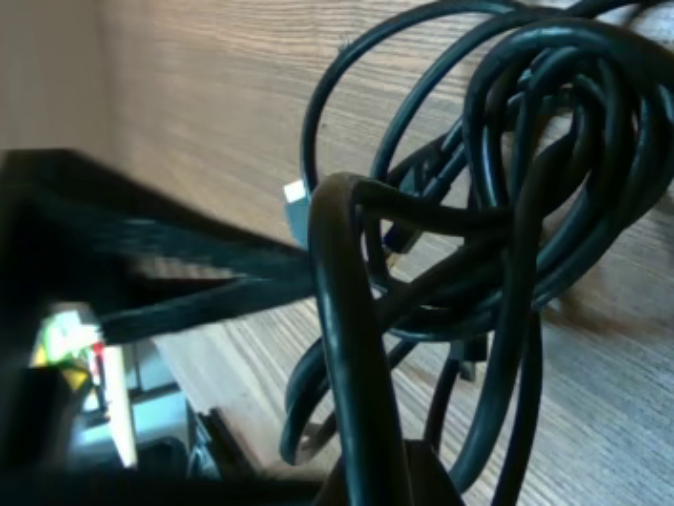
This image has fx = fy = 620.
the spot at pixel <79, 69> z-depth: 84 cm.
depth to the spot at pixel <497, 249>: 15 cm.
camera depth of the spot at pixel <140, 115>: 71 cm.
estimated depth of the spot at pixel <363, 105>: 29 cm.
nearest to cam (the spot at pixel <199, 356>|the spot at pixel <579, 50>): The spot at pixel <579, 50>.
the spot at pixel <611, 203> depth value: 15 cm.
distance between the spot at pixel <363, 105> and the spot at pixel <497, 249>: 16 cm.
